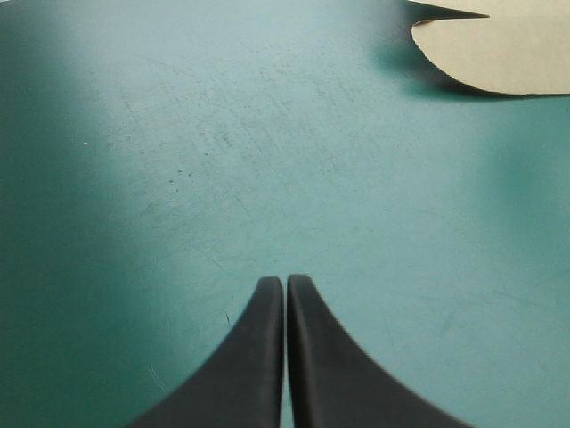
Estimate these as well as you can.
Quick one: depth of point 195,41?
0.533 m
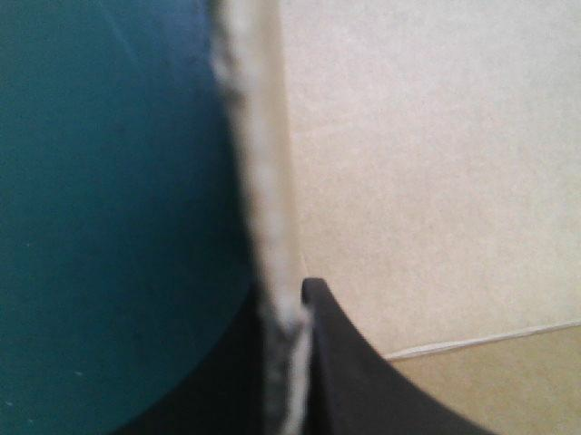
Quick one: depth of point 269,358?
0.082 m
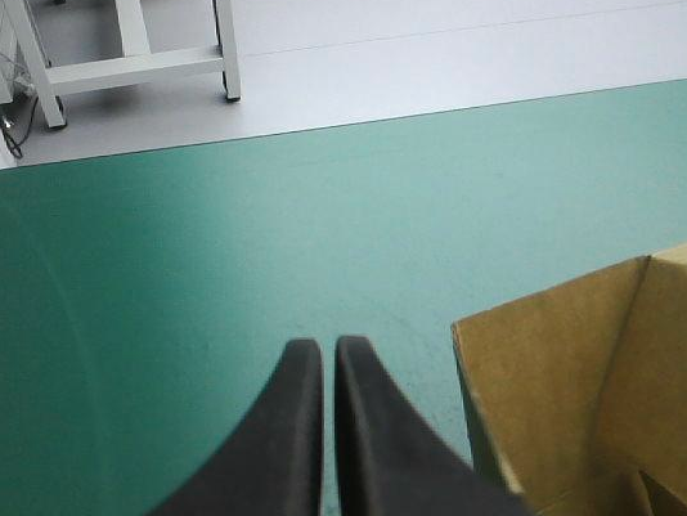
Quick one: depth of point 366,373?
0.101 m
